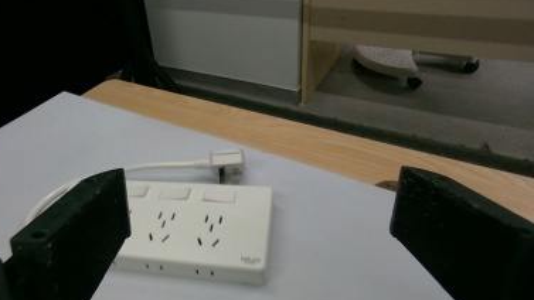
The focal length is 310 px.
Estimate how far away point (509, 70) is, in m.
1.587
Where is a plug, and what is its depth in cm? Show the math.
Location: (225, 157)
Endpoints: (211, 166), (242, 166)
Size in the image = 242 - 211 = 31 px
True size: about 3.2 cm
Depth = focal length * true size / size in the image = 310 * 3.2 / 31 = 32.0 cm
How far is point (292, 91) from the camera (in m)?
1.551
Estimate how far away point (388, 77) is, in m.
1.667
